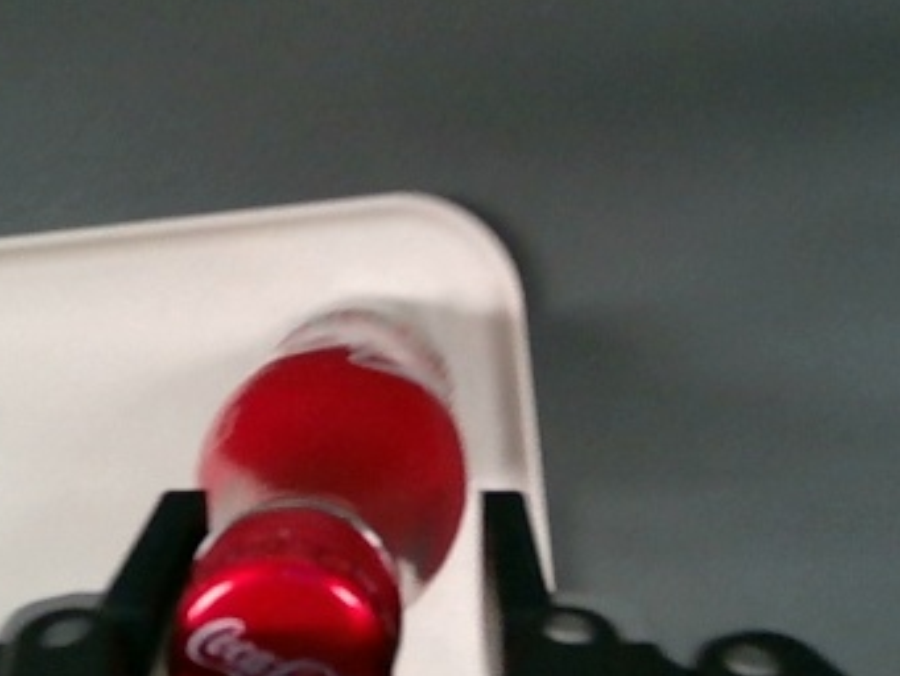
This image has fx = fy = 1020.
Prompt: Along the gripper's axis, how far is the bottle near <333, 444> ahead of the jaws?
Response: 0.6 inches

